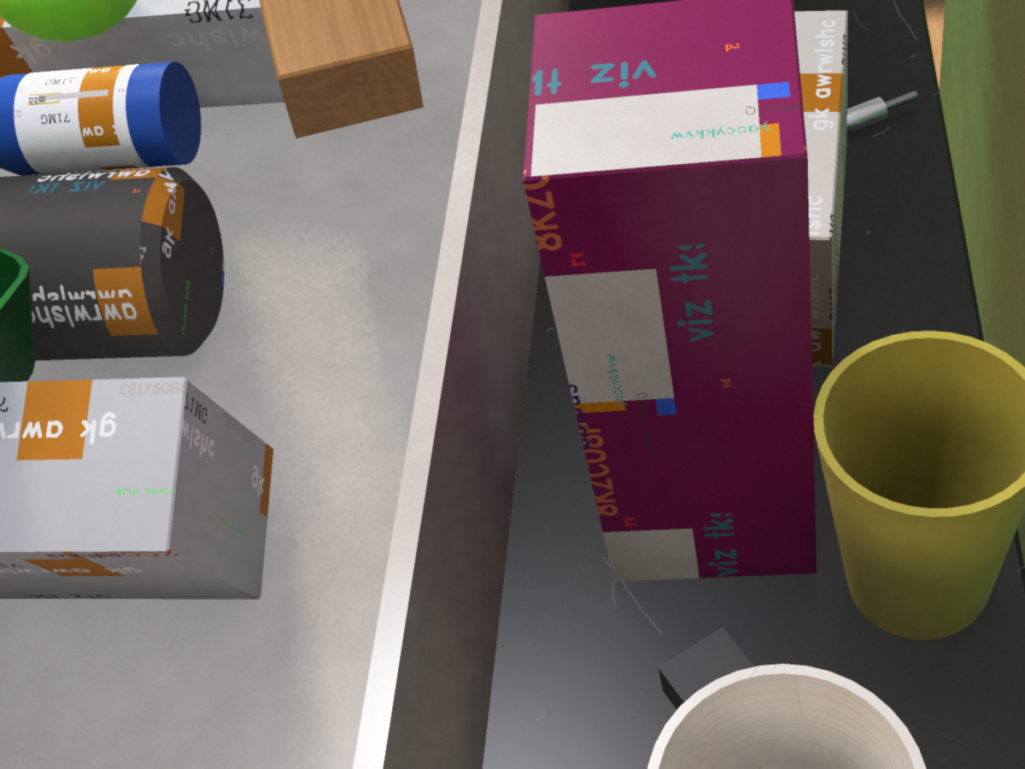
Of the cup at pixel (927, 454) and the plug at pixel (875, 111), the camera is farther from the plug.
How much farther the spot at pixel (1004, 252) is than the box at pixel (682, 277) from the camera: 39 inches.
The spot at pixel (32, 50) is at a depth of 30 inches.
